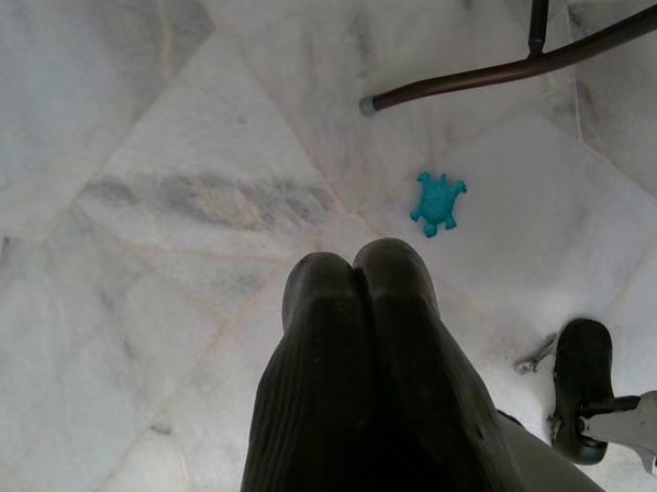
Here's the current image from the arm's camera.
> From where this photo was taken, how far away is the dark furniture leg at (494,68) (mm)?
529 millimeters
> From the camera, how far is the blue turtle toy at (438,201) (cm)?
64.1 centimeters
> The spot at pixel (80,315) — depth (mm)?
684 millimeters
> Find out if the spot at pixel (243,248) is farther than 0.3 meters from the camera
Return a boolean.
true
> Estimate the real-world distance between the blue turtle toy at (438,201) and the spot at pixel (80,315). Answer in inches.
22.4 inches
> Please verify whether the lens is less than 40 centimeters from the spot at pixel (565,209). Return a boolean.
false
